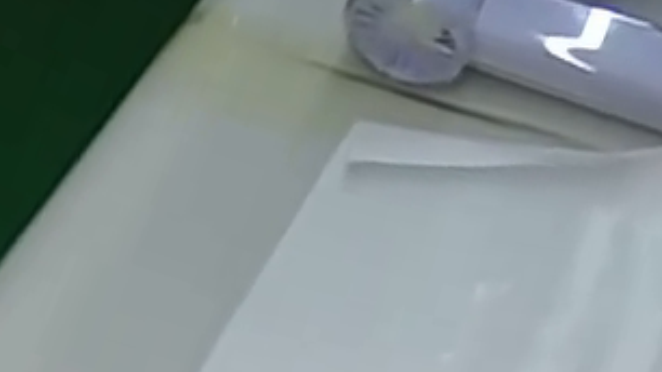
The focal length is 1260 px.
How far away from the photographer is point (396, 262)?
1.546ft

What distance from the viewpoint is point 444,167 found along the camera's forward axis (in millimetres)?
492

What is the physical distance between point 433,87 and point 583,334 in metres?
0.13

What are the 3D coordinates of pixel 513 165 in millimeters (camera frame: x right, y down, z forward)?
(72, -8, 491)

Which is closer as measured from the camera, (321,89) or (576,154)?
(576,154)

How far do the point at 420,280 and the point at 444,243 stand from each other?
17 millimetres

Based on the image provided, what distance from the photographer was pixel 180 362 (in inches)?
21.96

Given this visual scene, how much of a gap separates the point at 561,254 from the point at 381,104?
111 mm

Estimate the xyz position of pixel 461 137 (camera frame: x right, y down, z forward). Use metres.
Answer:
(0.054, -0.020, 0.517)

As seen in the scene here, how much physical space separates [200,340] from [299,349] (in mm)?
116

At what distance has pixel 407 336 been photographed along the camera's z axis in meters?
0.45

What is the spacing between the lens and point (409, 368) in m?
0.45

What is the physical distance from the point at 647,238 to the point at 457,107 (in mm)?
105

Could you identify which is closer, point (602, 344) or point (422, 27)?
point (602, 344)

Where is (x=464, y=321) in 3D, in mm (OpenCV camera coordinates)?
(48, 49, 456)

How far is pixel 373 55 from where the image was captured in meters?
0.54

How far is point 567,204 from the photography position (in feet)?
1.57

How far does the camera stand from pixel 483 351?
451 mm

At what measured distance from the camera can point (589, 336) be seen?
1.498ft

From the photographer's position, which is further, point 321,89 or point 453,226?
point 321,89

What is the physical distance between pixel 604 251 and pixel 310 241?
0.11 m
